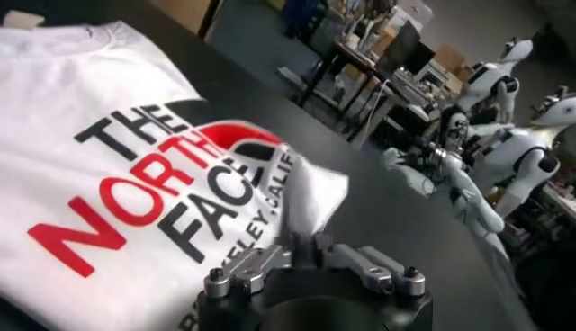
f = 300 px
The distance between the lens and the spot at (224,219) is 244 mm.
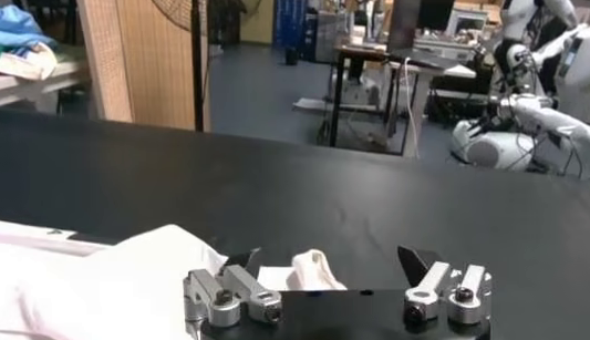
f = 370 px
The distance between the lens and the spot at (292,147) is 590 mm.
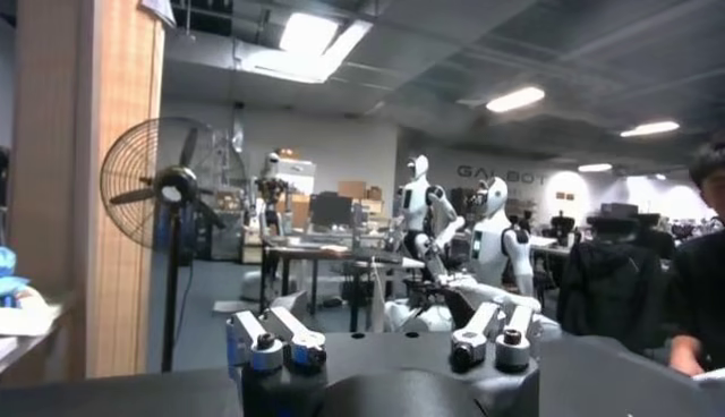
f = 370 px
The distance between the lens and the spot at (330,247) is 2254 mm.
